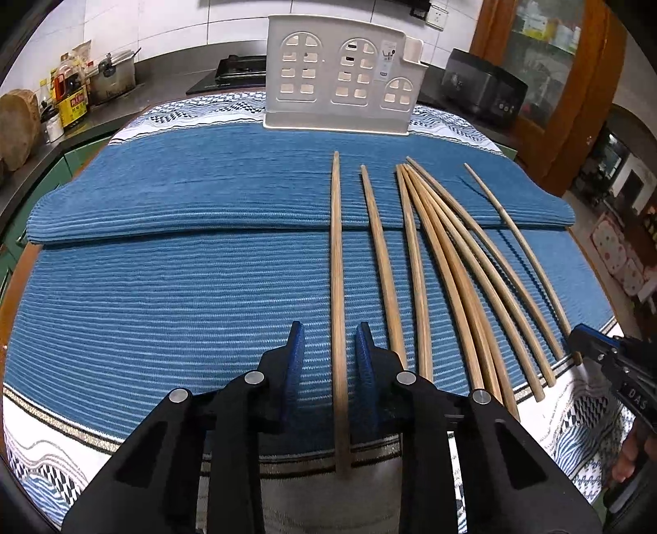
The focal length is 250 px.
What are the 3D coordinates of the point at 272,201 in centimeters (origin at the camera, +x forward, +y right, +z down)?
(17.5, -4.2, -4.6)

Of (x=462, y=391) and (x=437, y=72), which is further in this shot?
(x=437, y=72)

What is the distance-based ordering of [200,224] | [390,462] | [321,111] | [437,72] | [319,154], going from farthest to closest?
[437,72], [321,111], [319,154], [200,224], [390,462]

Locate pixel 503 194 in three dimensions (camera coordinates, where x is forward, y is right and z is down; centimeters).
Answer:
(24.0, 20.3, -8.4)

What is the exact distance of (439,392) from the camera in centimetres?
7.2

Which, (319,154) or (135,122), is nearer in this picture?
(319,154)

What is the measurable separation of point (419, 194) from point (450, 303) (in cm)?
9.8

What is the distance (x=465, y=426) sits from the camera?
0.06 metres

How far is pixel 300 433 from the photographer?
0.318 feet

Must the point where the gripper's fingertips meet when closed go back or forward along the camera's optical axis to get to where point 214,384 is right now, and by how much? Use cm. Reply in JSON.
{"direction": "back", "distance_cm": 2.6}

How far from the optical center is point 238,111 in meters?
0.29

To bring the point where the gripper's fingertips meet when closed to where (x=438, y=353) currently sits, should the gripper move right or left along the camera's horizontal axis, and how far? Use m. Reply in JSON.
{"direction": "right", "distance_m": 0.062}

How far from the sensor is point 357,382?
0.382 ft

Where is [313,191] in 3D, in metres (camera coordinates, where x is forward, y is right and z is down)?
(0.190, -0.013, -0.058)

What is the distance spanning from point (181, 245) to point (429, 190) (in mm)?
206

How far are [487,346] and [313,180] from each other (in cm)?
17.7

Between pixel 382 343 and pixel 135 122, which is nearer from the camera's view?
pixel 382 343

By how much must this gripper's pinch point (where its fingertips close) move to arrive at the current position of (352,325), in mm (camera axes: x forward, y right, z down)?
(5, 12, -2)

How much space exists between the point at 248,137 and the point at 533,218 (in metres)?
0.34

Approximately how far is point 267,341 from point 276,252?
0.06 meters

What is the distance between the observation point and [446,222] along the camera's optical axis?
0.19 m

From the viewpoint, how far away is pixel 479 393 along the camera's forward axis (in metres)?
0.07

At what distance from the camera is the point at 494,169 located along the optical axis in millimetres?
296

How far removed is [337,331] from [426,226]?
0.11 meters

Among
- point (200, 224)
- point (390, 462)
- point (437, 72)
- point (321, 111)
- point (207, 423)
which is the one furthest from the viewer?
point (437, 72)

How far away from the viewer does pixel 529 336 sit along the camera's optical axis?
136 millimetres

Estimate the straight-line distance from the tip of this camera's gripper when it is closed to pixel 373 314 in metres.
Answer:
0.03
